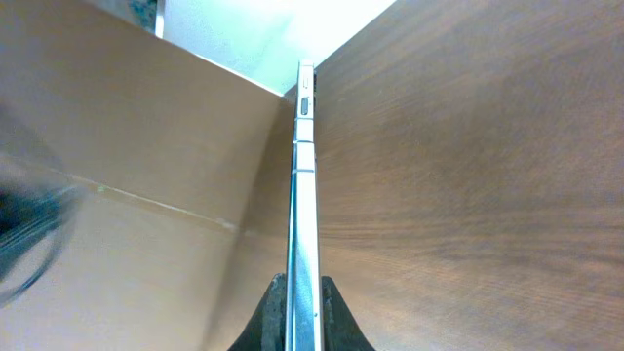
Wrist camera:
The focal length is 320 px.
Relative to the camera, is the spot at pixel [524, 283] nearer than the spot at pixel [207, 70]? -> yes
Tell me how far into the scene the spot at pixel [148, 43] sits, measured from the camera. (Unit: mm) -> It's about 811 millimetres away.
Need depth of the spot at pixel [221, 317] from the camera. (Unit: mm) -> I'd say 712 millimetres.
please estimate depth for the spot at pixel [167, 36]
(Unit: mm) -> 821 millimetres, roughly.
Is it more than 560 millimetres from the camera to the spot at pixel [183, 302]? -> yes
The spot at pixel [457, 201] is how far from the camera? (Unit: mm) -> The camera is 286 millimetres from the spot at pixel [457, 201].
